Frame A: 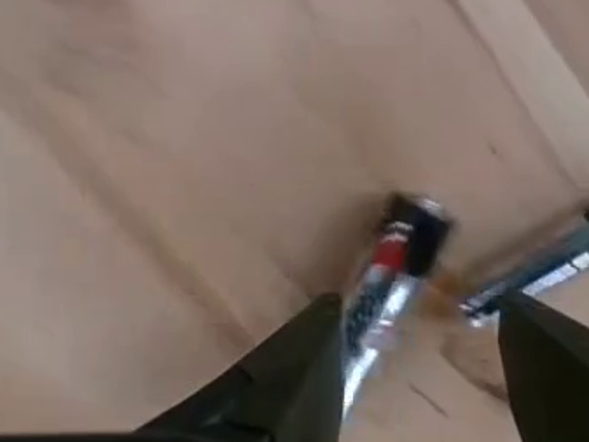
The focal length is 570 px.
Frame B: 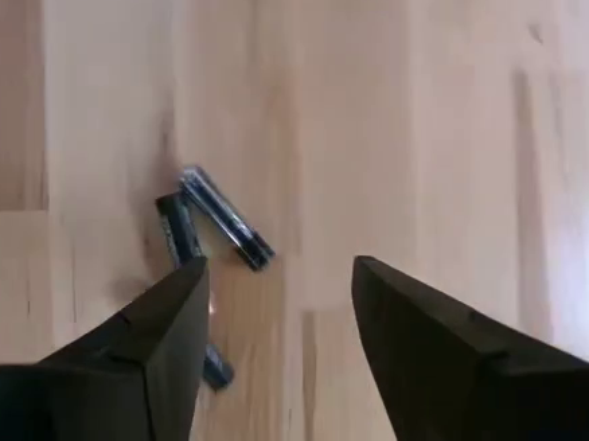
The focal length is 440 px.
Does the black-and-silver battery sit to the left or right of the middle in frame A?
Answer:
right
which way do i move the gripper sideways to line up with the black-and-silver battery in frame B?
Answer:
left
